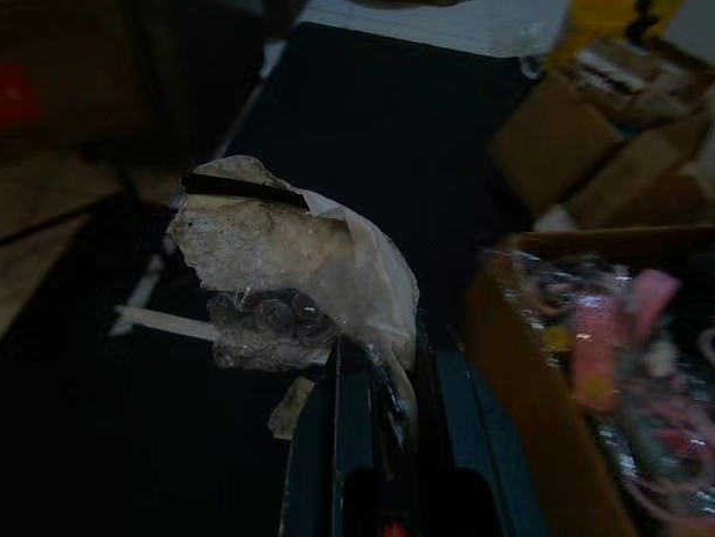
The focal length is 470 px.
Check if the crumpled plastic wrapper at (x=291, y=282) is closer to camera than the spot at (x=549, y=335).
Yes
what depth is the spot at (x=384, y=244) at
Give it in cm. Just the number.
11.0
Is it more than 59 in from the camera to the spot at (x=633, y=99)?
No
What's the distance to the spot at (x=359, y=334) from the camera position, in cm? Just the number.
9.8
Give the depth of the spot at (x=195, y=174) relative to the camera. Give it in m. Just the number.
0.117
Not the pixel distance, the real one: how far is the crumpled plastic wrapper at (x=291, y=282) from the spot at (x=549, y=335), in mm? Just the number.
531
